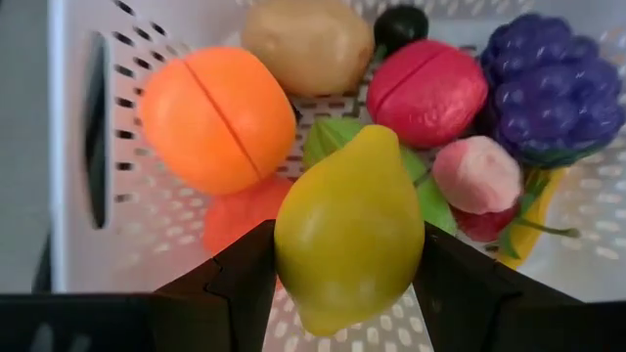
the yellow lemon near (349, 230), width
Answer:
about 41mm
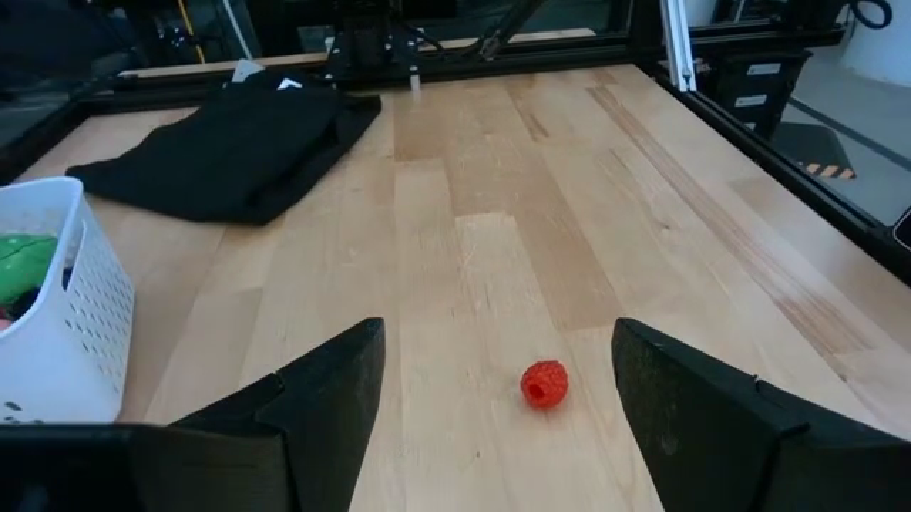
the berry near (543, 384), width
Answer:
about 23mm
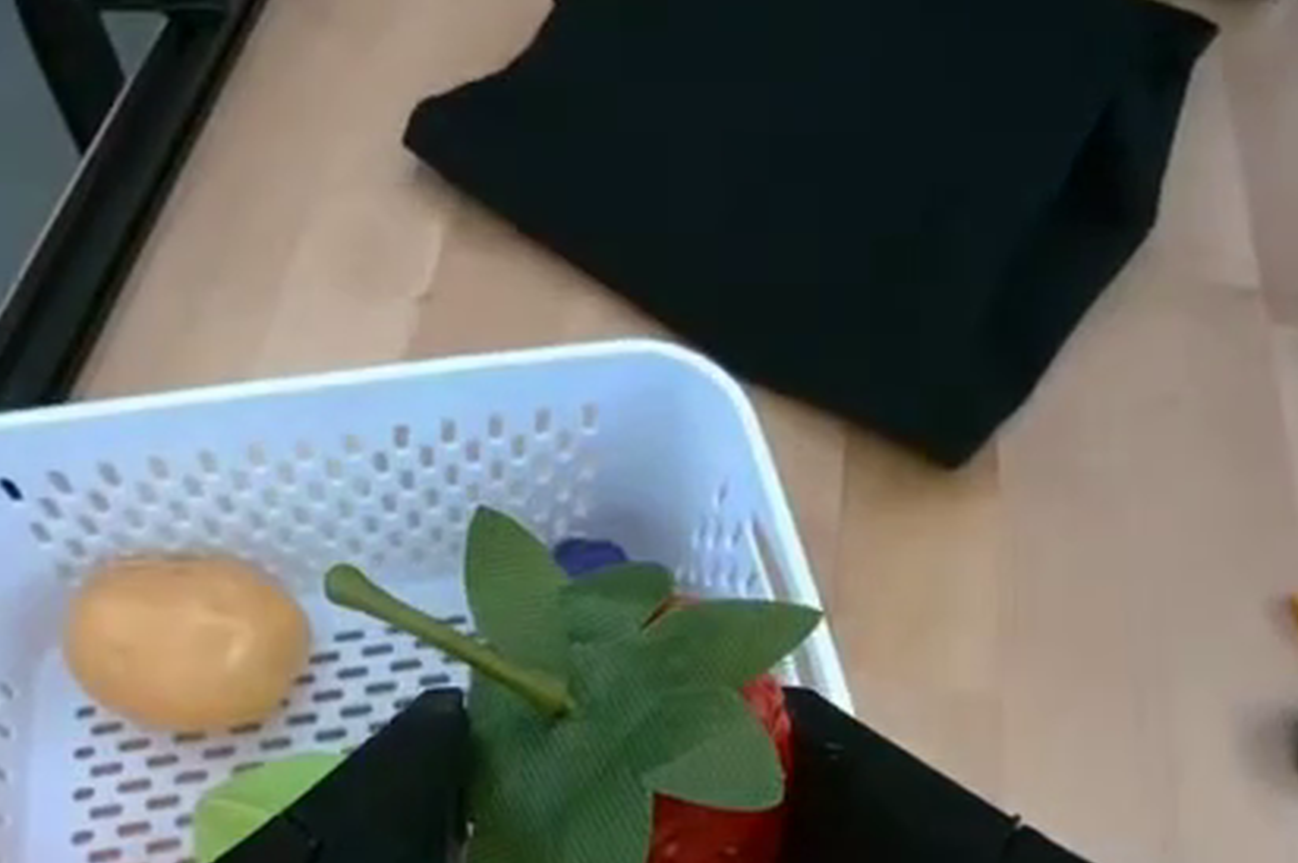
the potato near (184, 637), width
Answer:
about 58mm
